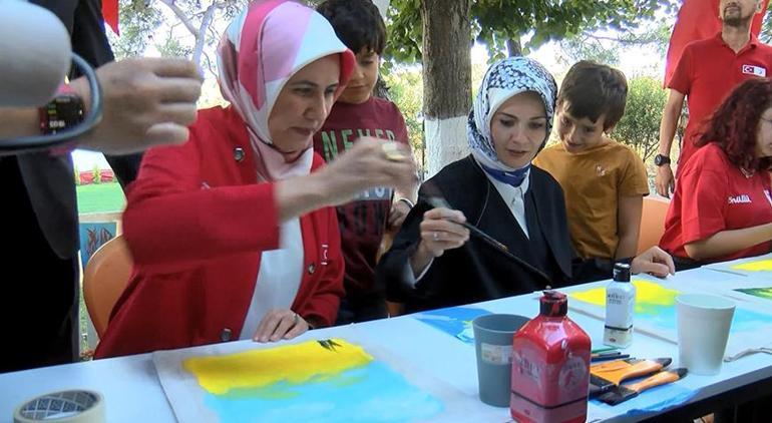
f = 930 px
(1) So how far away from us is the spot at pixel [27, 54] in this picture? Give it in meters. Format: JSON
Solution: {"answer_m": 0.87}
(2) What's the z-distance of the paintbrush at [497, 246] from the camera? Give it in meters. Format: JSON
Solution: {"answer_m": 1.63}
(3) Report the depth value at the white plastic cup. Give it in meters. Format: JSON
Solution: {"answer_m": 1.30}
(4) How much is the distance from the paintbrush at [497, 246] to the white plastic cup at [703, 331]? Give it in meters. Format: JSON
Solution: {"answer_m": 0.43}
(5) Figure out whether the spot at pixel [605, 236] or the spot at pixel [146, 68] is nearer the camera. Format: JSON
Solution: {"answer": "spot at pixel [146, 68]"}
(6) What is the depth value of the spot at pixel [348, 171]? Give it in meters. Format: JSON
Solution: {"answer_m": 1.29}
